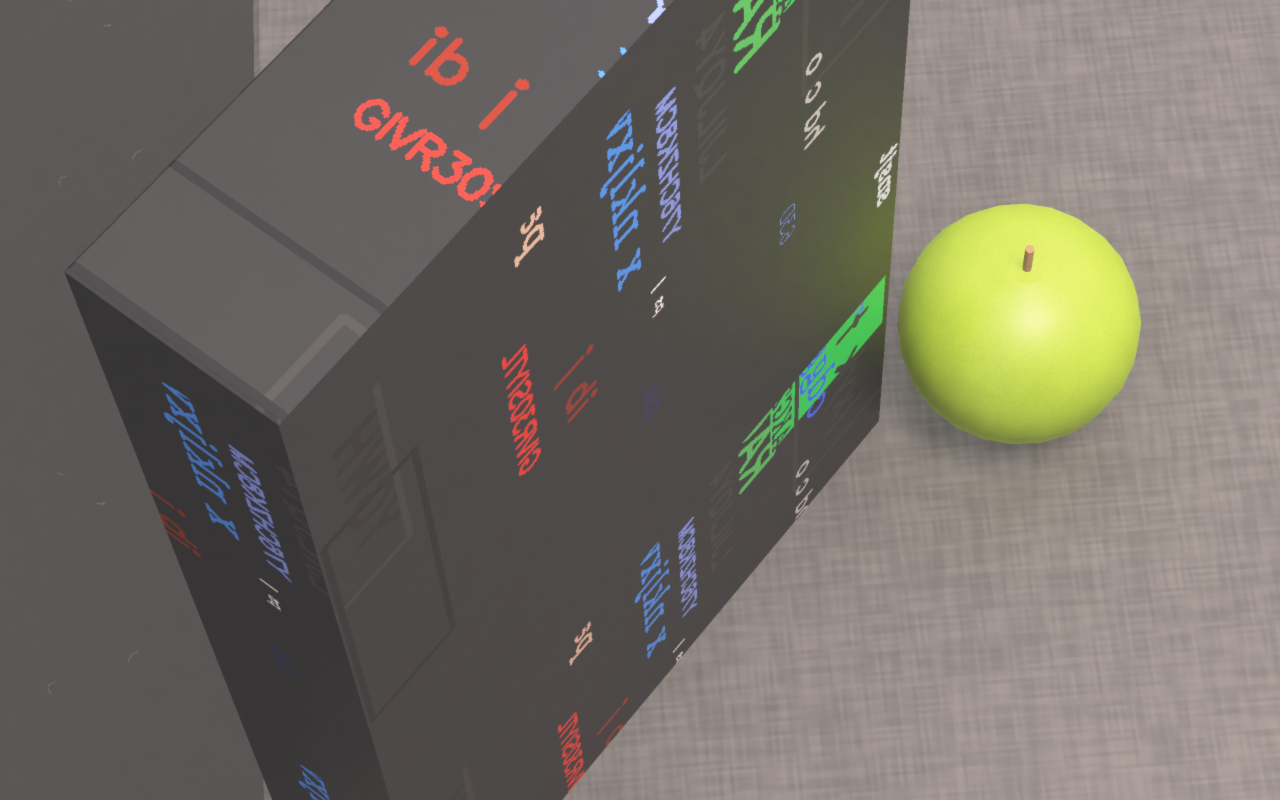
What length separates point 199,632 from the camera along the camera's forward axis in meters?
1.615

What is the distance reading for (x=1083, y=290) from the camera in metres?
0.827

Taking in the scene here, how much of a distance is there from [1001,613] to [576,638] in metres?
0.146

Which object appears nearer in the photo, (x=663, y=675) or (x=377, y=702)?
(x=377, y=702)

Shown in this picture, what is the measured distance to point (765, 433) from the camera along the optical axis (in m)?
0.791

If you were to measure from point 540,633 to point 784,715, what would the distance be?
12.6 cm

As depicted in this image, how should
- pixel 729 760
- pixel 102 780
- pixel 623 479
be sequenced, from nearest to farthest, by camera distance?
pixel 623 479, pixel 729 760, pixel 102 780

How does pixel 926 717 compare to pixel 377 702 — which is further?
pixel 926 717

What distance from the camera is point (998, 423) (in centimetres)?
83.8

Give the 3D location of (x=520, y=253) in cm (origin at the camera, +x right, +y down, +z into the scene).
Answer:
(-2.3, -2.8, 59.0)

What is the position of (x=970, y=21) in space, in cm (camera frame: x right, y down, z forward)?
(10.0, -11.4, 93.8)

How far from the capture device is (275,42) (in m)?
0.943

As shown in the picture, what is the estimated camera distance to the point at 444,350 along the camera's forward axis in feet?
1.924

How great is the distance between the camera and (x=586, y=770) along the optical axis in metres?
0.829

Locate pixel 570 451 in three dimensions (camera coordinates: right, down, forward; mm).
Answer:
(-15, 11, 677)

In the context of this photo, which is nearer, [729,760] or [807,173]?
[807,173]

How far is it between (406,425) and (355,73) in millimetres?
68

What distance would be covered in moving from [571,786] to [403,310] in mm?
292

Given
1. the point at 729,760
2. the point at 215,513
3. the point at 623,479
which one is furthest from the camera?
the point at 729,760

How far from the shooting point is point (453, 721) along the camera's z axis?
2.343ft

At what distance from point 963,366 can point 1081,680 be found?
0.091m

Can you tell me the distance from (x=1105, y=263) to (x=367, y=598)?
287 millimetres

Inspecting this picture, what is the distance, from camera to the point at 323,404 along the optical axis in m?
0.554
